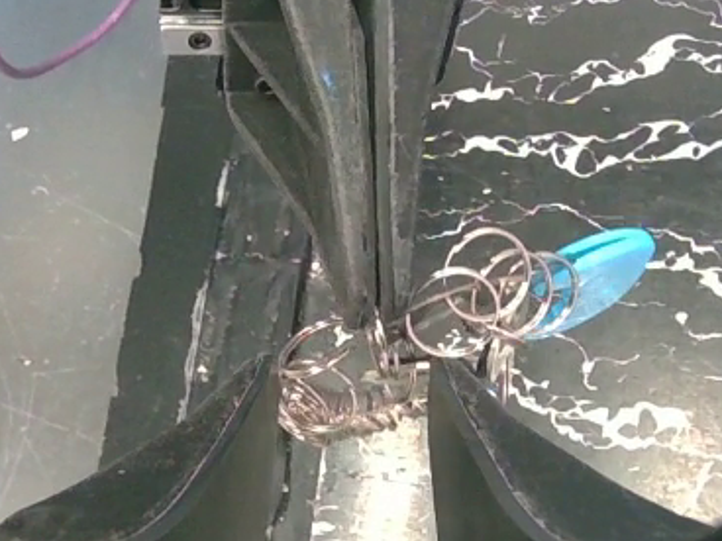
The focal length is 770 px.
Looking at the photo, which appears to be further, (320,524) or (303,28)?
(320,524)

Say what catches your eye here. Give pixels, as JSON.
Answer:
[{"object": "keyring", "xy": [369, 373]}, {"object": "blue clip", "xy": [595, 273]}]

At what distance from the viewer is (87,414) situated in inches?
20.17

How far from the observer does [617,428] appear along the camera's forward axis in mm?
422

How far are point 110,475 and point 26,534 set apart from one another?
0.072 feet

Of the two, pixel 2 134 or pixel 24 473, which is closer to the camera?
pixel 24 473

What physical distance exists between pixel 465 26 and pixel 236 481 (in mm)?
451

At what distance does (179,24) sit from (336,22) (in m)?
0.064

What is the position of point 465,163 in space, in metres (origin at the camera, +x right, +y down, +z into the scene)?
(0.065, -0.066, 0.478)

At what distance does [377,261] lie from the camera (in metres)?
0.159

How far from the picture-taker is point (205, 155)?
0.531 metres

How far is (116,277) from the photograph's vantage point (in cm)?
52.9

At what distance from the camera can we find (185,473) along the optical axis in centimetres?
8.8

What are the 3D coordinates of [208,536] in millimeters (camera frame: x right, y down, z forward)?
(-16, 28, 81)

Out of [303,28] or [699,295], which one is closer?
[303,28]

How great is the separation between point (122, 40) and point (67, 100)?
61mm

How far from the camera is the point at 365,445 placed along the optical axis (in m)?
0.458

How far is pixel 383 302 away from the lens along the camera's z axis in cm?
15.9
